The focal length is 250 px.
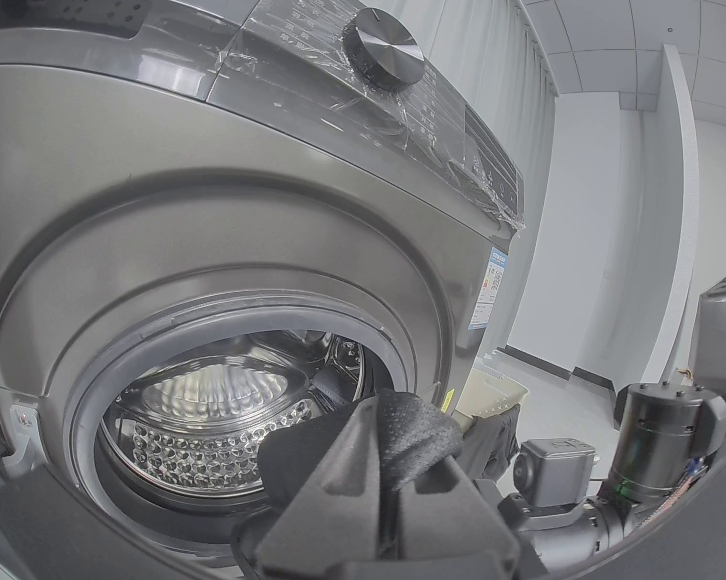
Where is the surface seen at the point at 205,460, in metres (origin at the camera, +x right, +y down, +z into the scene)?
(-0.303, 0.330, 0.383)

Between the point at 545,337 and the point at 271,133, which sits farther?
the point at 545,337

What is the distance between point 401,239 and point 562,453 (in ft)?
0.580

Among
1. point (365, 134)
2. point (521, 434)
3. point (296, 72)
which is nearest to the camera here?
point (296, 72)

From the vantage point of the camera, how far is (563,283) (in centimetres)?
182.1

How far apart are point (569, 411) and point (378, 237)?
6.372 ft

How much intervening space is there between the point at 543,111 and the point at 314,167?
2.577 meters

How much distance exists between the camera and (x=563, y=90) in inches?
63.28

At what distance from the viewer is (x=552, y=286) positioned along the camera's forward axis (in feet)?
6.218

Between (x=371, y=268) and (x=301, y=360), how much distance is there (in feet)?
1.372

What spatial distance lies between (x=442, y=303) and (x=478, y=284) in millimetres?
72

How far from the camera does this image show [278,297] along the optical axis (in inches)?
6.07

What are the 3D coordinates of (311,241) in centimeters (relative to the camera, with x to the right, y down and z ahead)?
(-3.4, -3.1, 15.9)

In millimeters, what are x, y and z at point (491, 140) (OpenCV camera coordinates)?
(148, -173, 235)

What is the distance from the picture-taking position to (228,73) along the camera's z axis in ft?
0.285

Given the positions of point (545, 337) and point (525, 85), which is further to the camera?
point (545, 337)

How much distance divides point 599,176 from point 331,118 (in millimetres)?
2660

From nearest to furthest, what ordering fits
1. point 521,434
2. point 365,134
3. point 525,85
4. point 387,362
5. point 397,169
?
1. point 365,134
2. point 397,169
3. point 387,362
4. point 521,434
5. point 525,85

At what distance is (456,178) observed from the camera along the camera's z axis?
0.659ft

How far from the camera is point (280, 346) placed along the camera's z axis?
1.641 ft

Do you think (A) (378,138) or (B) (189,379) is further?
(B) (189,379)

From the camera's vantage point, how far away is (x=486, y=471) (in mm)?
537

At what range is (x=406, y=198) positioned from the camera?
179mm
